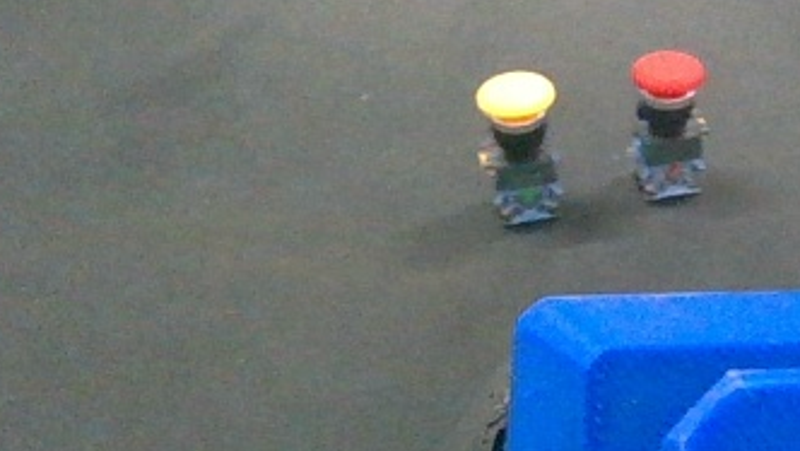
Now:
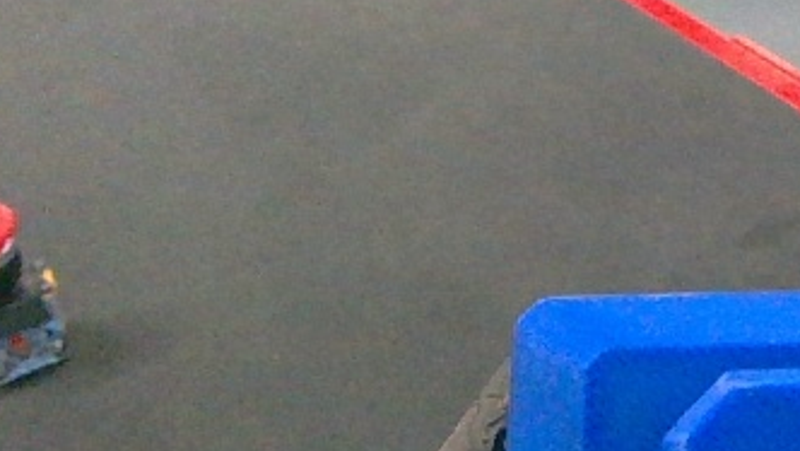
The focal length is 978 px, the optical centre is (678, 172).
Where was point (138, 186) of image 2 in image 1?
[724, 74]
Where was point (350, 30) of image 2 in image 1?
out of view
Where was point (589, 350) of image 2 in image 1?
on the gripper
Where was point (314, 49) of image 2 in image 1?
out of view
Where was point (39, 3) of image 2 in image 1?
out of view
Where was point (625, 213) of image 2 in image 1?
out of view
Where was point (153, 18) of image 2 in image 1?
out of view
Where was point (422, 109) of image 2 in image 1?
out of view
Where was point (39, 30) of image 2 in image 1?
out of view
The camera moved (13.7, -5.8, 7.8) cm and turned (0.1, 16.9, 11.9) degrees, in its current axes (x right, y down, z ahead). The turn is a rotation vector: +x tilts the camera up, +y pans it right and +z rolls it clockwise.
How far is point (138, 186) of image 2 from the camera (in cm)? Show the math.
Same point in image 1: (724, 74)
Lens distortion: small
With the camera's turn undone = (724, 74) rotated by (-0.1, -16.9, -11.9) degrees = (410, 96)
Parallax in x = 410 - 138 = 272 px
Pixels from centre = 410 - 678 = -268 px
Depth = (focal length * move right - pixels from centre * move ahead) / parallax = (978 * 13.7 - (-268) * 7.8) / 272 = (13398.6 - (-2090.4)) / 272 = 15489 / 272 = 56.9 cm
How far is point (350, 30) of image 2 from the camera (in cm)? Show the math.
Same point in image 1: out of view, so can't triangulate
Depth by eye ~ 73.7 cm
